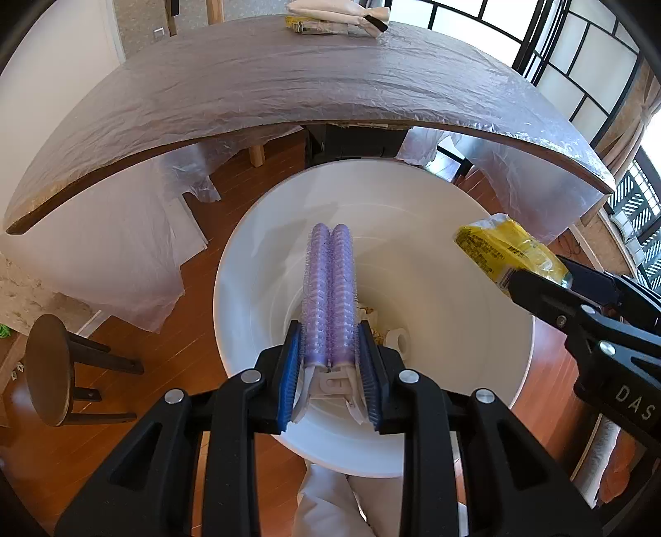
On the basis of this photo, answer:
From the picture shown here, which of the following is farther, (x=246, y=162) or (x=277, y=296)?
(x=246, y=162)

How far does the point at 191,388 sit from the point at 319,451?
2.846 feet

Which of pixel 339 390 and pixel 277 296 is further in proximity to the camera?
pixel 277 296

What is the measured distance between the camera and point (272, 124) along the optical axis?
0.097 meters

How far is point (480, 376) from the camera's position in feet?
0.654

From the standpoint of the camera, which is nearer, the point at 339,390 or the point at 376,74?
the point at 339,390

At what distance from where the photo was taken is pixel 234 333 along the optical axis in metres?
0.162

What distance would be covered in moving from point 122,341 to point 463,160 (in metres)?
1.968

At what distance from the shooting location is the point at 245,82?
111 mm

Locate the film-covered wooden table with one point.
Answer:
(289, 91)

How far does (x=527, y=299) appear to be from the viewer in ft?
0.303

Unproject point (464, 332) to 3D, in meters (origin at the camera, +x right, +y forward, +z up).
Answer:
(0.147, 0.241, -0.067)

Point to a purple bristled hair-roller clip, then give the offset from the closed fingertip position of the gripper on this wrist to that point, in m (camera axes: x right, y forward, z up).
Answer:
[329,289], offset (0.001, -0.012, 0.026)

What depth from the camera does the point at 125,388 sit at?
27.51 inches

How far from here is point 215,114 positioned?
0.312ft

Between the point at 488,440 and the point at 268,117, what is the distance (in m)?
0.141

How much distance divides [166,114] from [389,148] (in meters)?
0.187

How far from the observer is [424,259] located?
0.271 m

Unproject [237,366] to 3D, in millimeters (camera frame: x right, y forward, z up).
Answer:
(-59, 151, -63)
